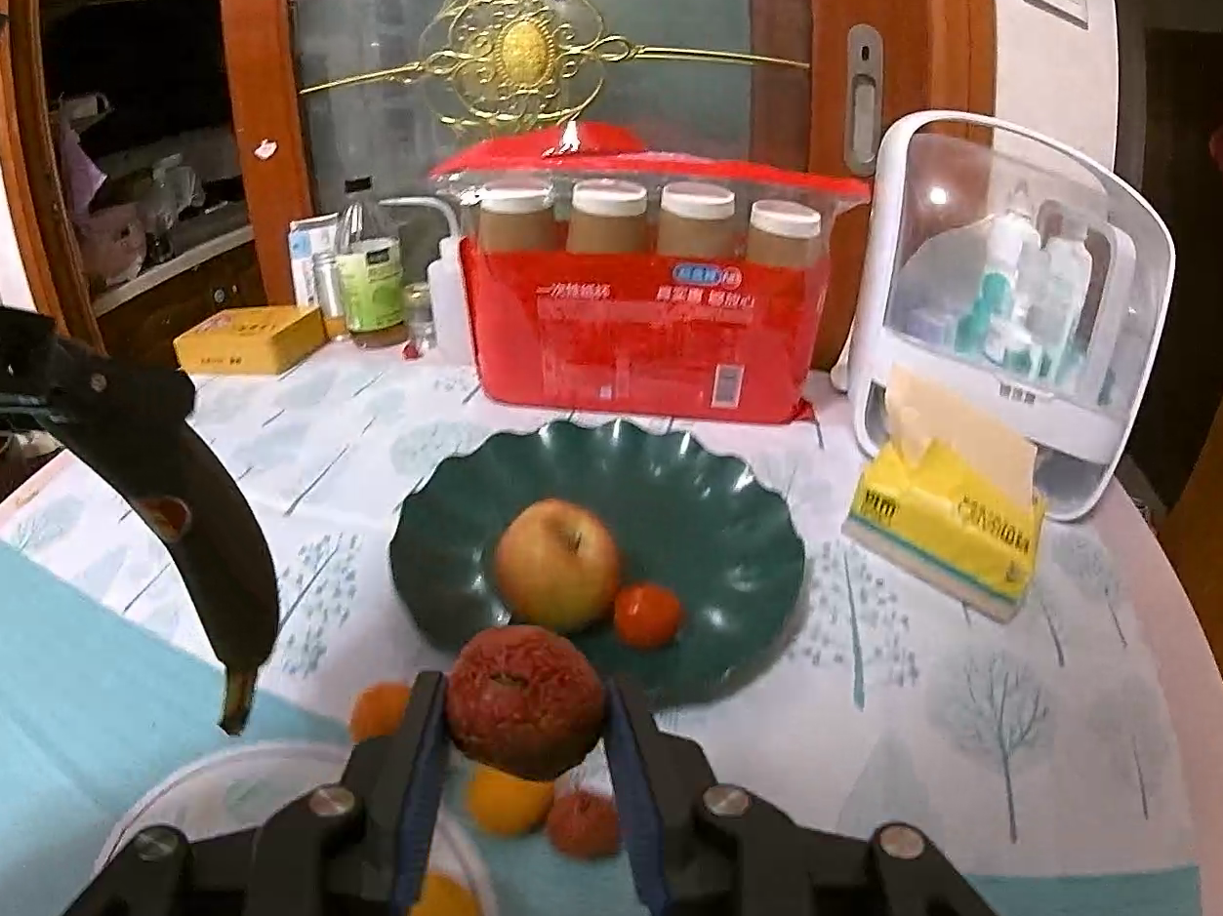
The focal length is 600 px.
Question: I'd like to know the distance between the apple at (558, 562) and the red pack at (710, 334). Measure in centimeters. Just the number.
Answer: 25

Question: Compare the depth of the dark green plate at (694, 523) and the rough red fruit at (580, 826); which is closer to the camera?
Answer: rough red fruit

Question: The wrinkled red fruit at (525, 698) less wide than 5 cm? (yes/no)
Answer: Yes.

